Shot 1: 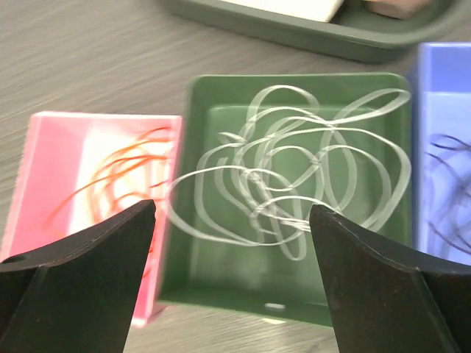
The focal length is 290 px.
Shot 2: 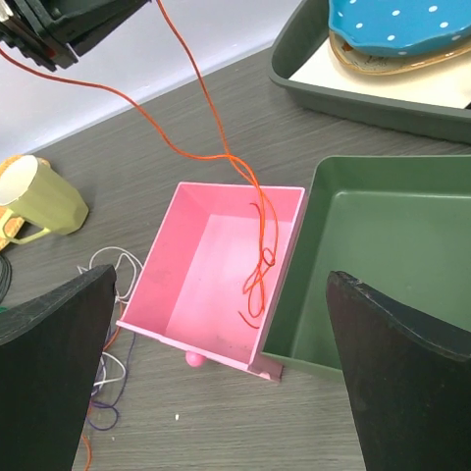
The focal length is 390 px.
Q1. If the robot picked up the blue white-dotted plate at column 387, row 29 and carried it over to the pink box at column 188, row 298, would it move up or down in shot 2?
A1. down

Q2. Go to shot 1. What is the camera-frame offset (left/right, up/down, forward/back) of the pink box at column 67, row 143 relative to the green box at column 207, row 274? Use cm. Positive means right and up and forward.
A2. -15.4, 13.1, 2.9

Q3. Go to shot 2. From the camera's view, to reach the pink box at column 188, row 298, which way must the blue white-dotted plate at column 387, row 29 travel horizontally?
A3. left

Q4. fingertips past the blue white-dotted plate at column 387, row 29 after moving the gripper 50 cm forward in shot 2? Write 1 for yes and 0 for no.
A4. 1

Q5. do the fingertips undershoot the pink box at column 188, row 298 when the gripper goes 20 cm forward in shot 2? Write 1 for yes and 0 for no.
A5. 0

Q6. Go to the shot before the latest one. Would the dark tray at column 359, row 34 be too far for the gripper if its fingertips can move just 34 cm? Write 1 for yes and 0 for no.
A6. 0

